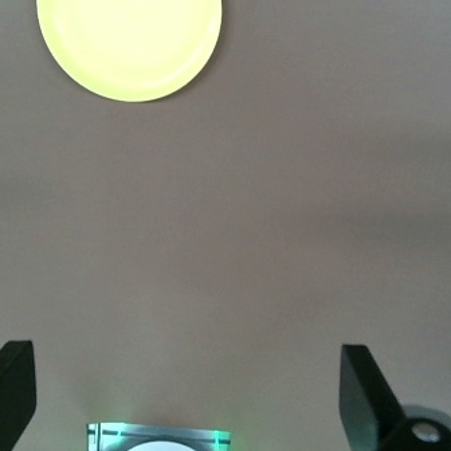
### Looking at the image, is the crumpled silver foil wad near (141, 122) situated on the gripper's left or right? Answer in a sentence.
This image doesn't seem to have a crumpled silver foil wad in it.

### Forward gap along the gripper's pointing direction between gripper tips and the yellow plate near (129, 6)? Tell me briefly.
Still 397 mm.

